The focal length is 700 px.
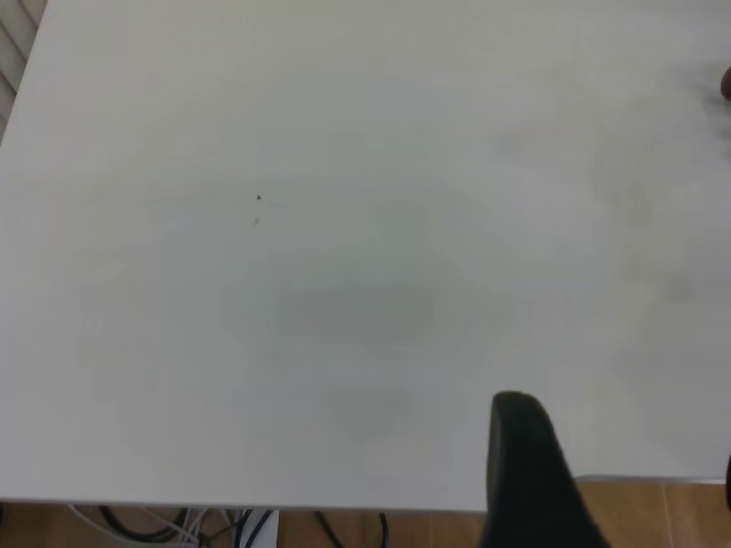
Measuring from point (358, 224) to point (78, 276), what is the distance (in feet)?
0.711

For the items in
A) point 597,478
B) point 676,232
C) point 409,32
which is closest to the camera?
point 597,478

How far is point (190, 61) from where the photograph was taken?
0.633 m

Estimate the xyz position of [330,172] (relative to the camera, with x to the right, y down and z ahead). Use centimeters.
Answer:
(-3.5, -9.0, 57.4)

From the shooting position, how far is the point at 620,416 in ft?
1.567

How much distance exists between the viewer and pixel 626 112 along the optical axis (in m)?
0.596

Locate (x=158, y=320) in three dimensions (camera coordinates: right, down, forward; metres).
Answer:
(-0.158, 0.028, 0.518)

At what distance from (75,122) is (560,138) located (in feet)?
1.345

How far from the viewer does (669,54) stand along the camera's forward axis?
62.4cm

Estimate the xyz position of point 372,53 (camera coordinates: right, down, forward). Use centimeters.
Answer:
(0.0, -20.7, 63.3)

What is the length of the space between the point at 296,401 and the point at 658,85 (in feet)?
1.345

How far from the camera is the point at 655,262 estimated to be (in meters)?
0.530

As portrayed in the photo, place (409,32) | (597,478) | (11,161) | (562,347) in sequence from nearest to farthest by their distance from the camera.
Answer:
(597,478) → (562,347) → (11,161) → (409,32)

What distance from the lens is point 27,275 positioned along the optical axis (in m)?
0.537

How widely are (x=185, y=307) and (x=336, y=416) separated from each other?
141 millimetres

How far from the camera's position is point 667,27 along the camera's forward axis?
25.12 inches

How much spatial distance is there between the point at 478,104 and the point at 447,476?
318mm

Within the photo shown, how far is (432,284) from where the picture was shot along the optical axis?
1.726 feet

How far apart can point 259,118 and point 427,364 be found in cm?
26.3

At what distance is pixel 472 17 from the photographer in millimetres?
650

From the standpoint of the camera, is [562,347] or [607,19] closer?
[562,347]
